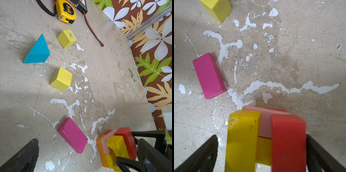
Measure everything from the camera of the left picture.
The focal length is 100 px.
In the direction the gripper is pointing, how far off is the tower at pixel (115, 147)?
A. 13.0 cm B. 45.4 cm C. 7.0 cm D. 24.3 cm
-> C
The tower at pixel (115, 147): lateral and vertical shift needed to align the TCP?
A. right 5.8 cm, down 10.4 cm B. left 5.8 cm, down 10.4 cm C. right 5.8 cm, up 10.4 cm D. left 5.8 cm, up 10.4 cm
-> A
